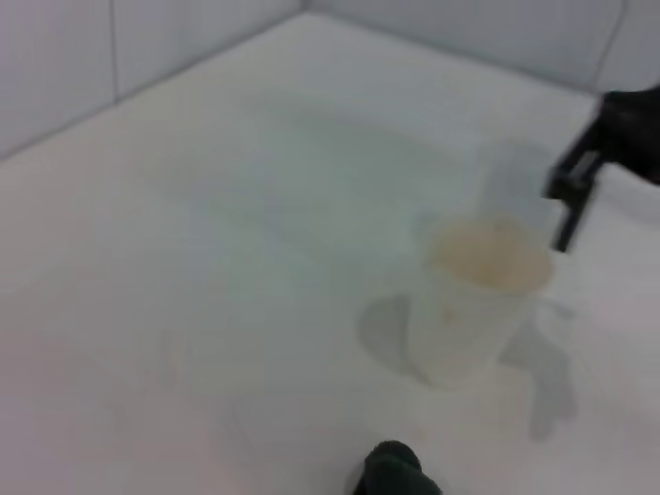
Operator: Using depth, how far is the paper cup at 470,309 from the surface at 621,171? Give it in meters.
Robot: about 0.381 m
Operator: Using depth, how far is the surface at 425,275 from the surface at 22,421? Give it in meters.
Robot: about 0.212 m
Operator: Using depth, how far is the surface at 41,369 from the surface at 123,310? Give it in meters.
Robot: about 0.057 m
